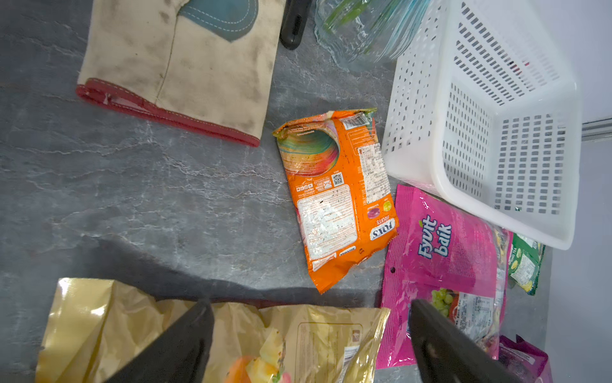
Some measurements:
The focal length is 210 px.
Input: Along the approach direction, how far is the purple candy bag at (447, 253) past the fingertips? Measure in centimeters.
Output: 16.7 cm
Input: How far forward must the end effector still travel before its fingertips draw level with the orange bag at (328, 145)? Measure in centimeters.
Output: 15.1 cm
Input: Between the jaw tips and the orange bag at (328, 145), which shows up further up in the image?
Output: the orange bag at (328, 145)
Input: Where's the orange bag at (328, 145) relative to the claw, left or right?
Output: right
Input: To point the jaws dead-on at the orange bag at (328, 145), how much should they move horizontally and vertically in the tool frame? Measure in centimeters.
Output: right 2.1 cm and up 2.6 cm
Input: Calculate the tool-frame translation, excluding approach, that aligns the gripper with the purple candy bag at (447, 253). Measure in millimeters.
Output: right 194 mm and down 122 mm
